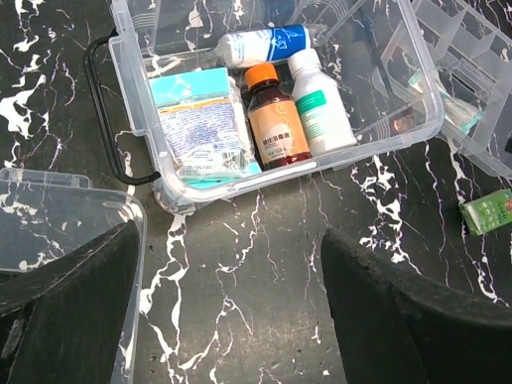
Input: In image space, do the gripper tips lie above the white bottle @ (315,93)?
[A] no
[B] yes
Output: A
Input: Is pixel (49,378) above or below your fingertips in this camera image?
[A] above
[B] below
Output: B
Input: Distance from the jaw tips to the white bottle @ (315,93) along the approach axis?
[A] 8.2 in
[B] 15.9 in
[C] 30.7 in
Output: A
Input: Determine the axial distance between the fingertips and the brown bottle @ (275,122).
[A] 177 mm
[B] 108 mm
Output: A
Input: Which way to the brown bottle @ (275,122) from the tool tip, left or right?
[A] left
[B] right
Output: B
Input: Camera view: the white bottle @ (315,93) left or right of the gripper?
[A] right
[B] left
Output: A
